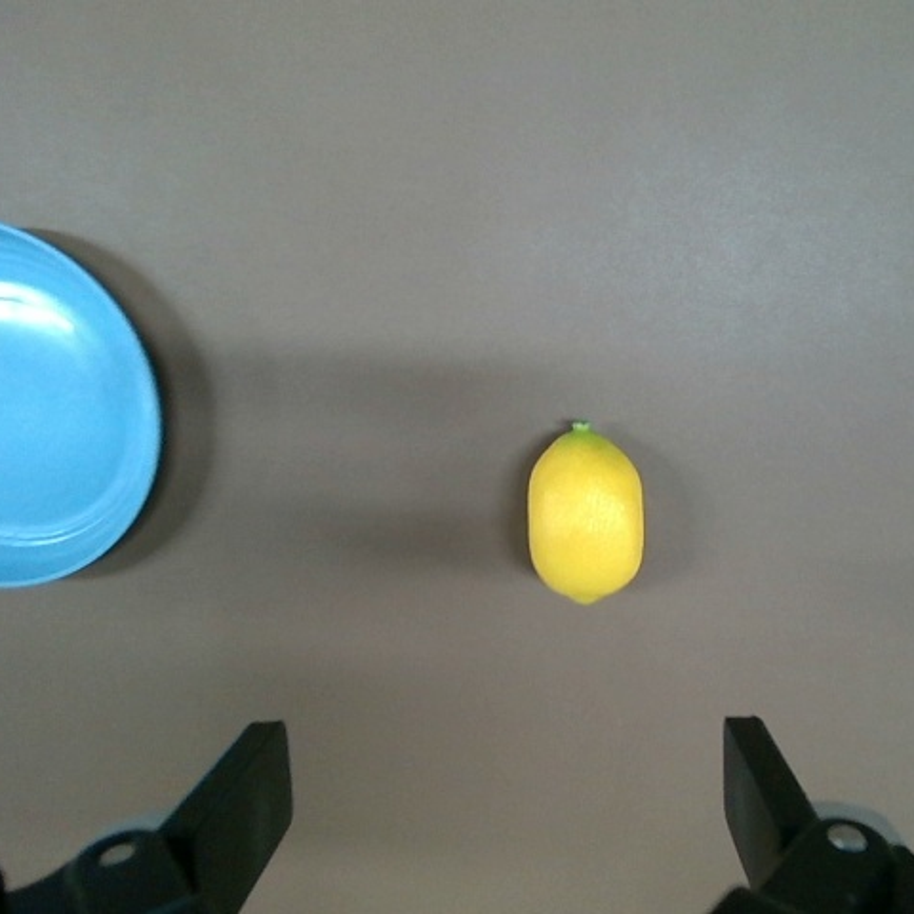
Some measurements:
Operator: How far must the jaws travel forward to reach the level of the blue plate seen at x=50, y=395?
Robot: 0.251 m
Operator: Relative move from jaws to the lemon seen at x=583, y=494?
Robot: Right 0.026 m, then up 0.021 m, then forward 0.193 m
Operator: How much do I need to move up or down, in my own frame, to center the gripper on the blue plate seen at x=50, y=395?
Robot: Up 0.067 m
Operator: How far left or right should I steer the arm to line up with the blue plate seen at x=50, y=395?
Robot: Left 0.266 m
